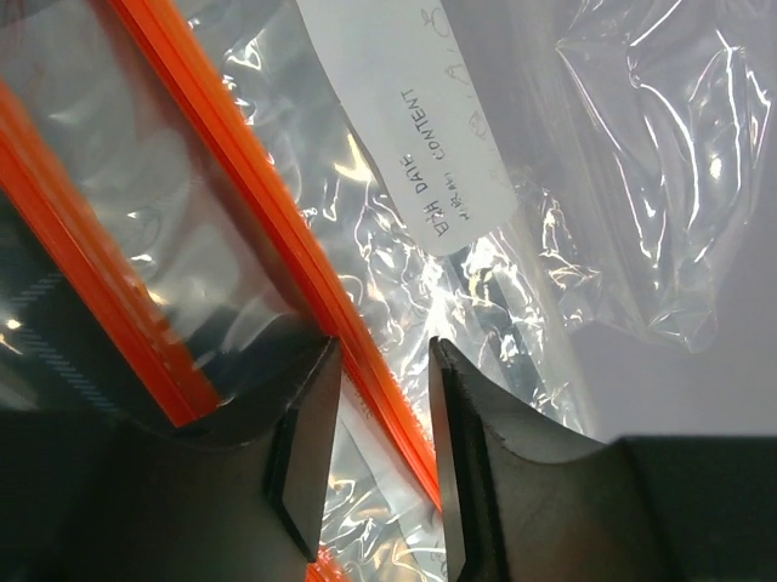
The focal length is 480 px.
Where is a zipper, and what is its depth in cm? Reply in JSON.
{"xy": [37, 182], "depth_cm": 9.2}
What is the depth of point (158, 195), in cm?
10.9
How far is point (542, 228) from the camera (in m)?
0.19
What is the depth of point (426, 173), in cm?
15.0
